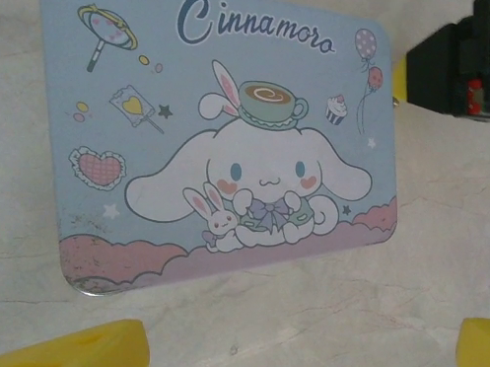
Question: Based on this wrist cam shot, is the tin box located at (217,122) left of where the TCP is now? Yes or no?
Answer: yes

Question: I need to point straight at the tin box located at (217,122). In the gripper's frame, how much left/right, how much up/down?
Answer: Go 1 in to the left and 1 in up.

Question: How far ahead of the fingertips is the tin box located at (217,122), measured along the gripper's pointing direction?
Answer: Something like 4 in.

